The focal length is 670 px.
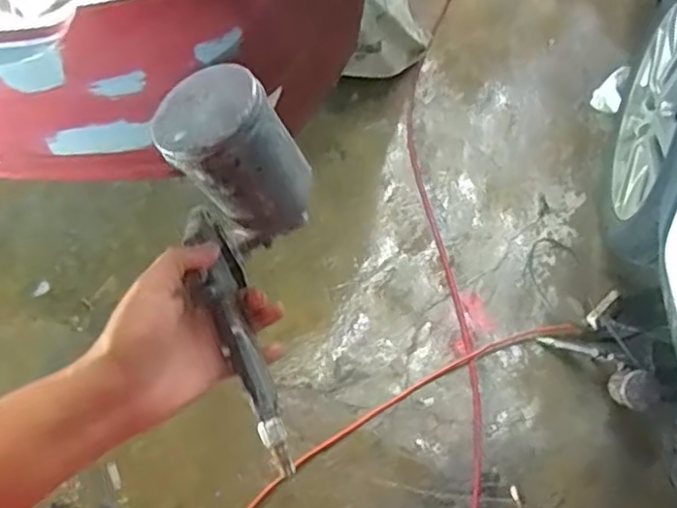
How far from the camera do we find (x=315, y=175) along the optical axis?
5.943 ft

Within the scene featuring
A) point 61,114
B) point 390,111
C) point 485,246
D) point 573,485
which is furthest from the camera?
point 390,111

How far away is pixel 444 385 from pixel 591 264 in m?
0.493

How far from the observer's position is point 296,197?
0.504 metres

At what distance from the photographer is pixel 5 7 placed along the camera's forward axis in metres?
1.213

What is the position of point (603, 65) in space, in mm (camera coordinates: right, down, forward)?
(795, -566, 1996)

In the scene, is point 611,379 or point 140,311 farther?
point 611,379

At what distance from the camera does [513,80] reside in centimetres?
206.0

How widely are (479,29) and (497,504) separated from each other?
1.434 m

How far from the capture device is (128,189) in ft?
6.144

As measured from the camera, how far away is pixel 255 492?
1412mm

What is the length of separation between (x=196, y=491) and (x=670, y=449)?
1.026 meters

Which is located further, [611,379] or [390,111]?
[390,111]

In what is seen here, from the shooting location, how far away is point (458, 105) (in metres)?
1.997

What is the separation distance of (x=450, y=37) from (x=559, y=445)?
1261 millimetres

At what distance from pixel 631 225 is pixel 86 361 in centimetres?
132.7

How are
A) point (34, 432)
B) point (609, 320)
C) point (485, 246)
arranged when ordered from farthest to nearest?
point (485, 246) → point (609, 320) → point (34, 432)

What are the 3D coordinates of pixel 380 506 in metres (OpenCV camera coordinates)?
(0.088, 0.529, 1.393)

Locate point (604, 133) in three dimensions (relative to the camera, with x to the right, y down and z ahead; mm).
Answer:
(771, -350, 1928)

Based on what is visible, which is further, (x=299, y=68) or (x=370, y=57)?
(x=370, y=57)

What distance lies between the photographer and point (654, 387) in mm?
1371

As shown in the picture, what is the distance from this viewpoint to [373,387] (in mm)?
1539

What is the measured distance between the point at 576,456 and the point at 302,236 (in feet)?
2.764
